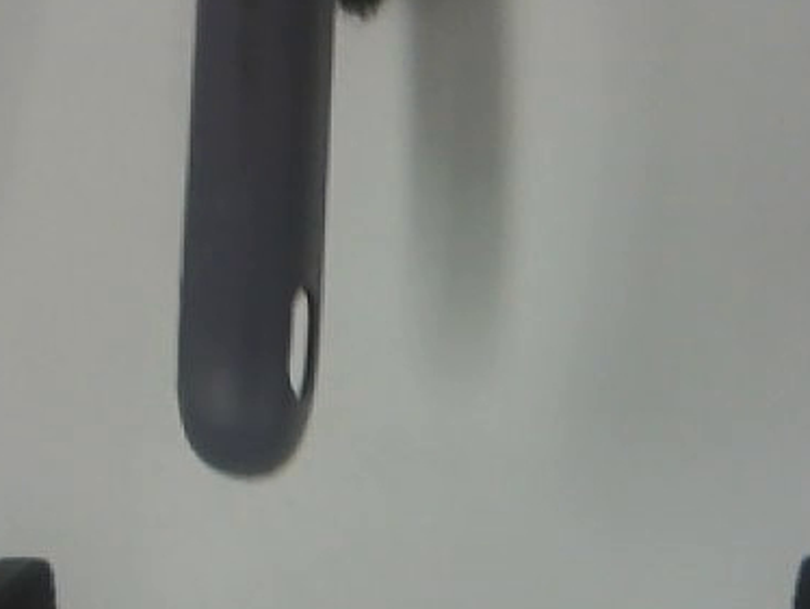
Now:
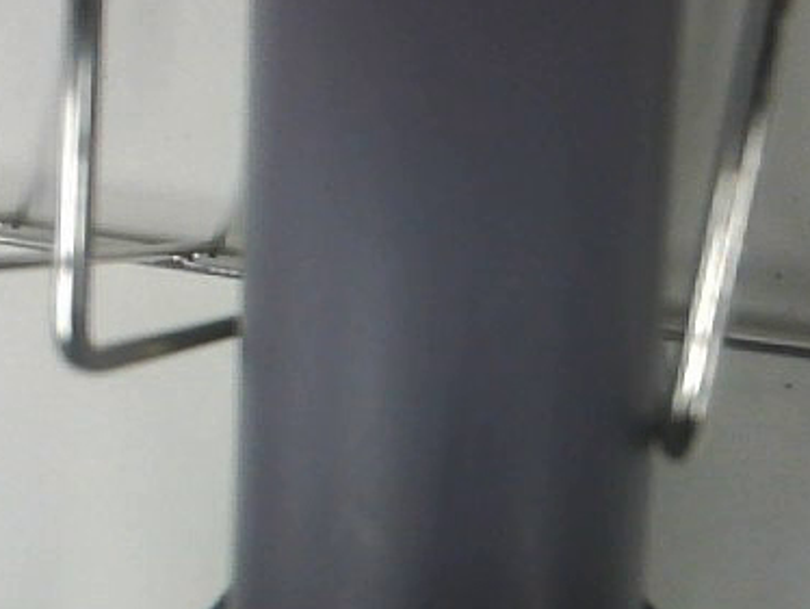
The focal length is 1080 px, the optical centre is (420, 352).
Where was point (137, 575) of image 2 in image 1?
out of view
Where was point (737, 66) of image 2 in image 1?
out of view
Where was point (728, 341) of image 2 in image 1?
out of view
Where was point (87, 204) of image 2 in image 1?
out of view
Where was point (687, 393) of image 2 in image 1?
out of view
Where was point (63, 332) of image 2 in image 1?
out of view
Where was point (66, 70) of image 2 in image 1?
out of view
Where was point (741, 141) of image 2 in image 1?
out of view
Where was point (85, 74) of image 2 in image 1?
out of view
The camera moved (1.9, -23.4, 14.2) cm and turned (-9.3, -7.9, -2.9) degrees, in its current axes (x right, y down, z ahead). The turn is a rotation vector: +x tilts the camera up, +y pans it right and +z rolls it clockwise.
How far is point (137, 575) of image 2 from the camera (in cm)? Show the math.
Same point in image 1: out of view, so can't triangulate
Depth by eye ≈ 19.0 cm
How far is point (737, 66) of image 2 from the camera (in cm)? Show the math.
Same point in image 1: out of view, so can't triangulate
Depth by eye ≈ 14.7 cm
